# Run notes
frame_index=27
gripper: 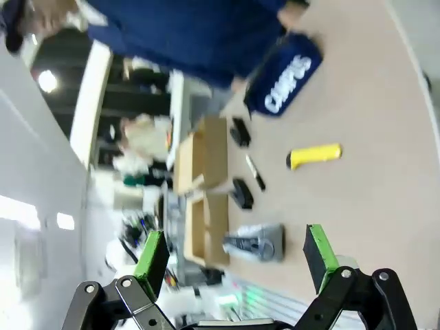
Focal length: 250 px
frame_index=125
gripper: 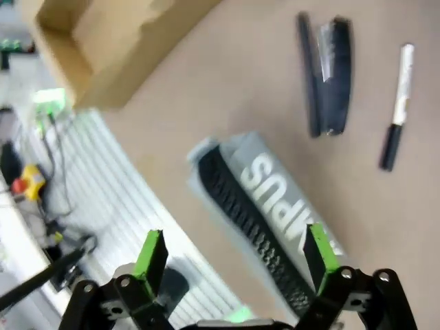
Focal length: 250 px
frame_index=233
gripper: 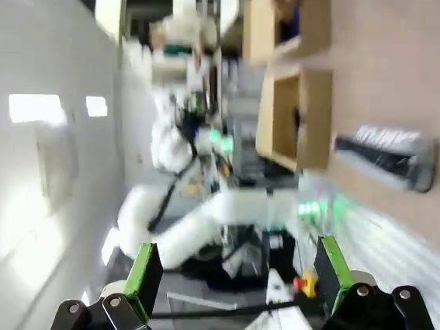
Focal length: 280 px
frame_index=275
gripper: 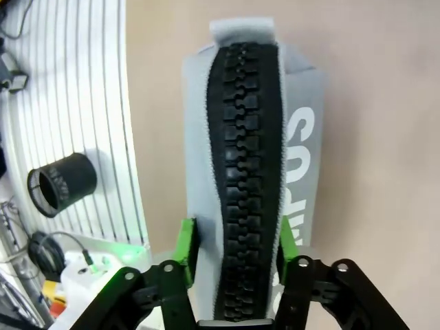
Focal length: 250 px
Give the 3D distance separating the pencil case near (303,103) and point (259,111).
The pencil case near (303,103) and point (259,111) are 6.6 centimeters apart.
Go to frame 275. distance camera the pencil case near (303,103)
The depth of the pencil case near (303,103) is 14.0 centimeters.
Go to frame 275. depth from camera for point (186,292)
Point (186,292) sits 8.8 centimeters from the camera.
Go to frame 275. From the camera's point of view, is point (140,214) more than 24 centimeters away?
yes
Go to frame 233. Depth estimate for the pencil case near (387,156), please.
The depth of the pencil case near (387,156) is 35.2 centimeters.
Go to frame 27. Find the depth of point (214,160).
From where the picture was taken, point (214,160) is about 86.8 centimeters away.
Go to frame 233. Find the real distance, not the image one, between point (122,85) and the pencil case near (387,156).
Going straight from point (122,85) to the pencil case near (387,156) covers 633.1 centimeters.
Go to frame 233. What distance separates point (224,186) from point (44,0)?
The distance of point (224,186) from point (44,0) is about 298.5 centimeters.
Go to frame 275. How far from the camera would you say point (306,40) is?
Point (306,40) appears at a camera distance of 14.8 centimeters.
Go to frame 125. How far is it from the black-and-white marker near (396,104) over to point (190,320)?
From the black-and-white marker near (396,104) to point (190,320) it is 60.7 centimeters.
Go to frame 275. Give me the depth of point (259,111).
Looking through the camera, point (259,111) is about 8.8 centimeters away.
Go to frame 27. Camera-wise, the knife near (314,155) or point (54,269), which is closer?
Measured from the camera, the closer of the knife near (314,155) and point (54,269) is the knife near (314,155).
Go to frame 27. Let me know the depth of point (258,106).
From the lens, point (258,106) is about 55.6 centimeters away.
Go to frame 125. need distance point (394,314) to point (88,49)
The actual distance between point (394,314) and point (88,49) is close to 43.1 centimeters.
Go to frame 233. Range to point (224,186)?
Along the camera's viewing axis, point (224,186) is 271.6 centimeters out.
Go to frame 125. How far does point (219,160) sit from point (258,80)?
The 3D distance between point (258,80) and point (219,160) comes to 10.2 centimeters.
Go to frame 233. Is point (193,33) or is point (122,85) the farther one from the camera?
Of the pair point (193,33) and point (122,85), the one farther out is point (122,85).
